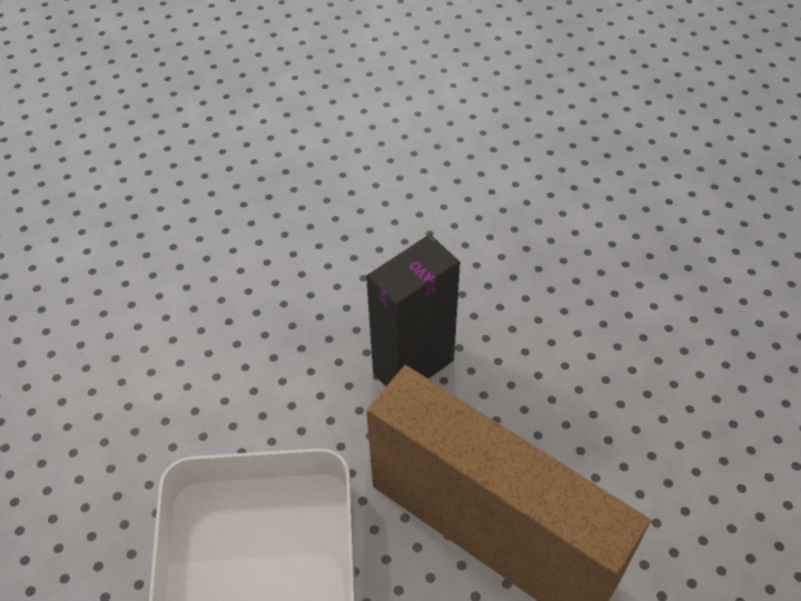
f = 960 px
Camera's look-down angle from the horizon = 55 degrees
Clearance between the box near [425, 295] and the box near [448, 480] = 1.6 inches
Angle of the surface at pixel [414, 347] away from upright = 0 degrees
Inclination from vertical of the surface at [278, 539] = 90 degrees
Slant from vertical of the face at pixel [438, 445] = 90 degrees
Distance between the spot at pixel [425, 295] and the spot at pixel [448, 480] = 5.3 inches
